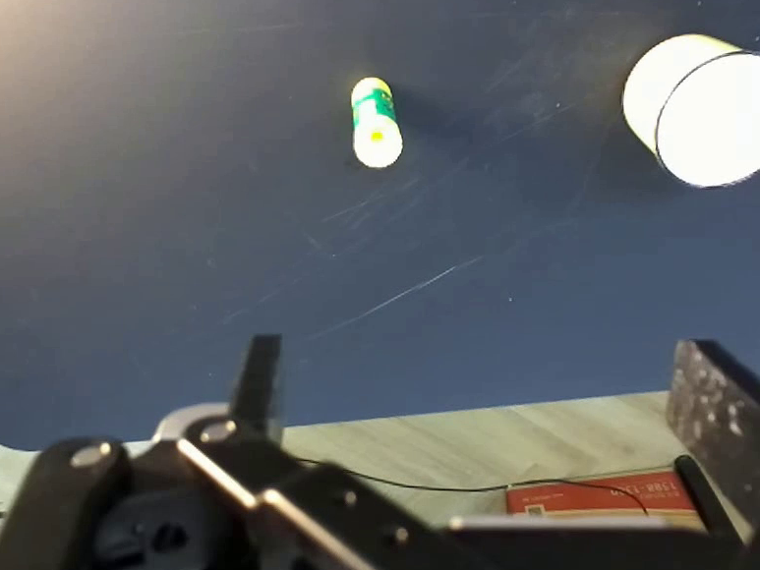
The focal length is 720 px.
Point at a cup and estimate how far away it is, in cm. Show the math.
Location: (708, 89)
Opposite edges: (709, 36), (709, 186)
Span in the image = 186 - 36 = 150 px
True span ≈ 10.4 cm
Distance = focal length * true span / span in the image = 720 * 10.4 / 150 = 49.9 cm
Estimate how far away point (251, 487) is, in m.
0.099
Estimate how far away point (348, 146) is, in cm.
59.1
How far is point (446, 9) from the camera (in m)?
0.538
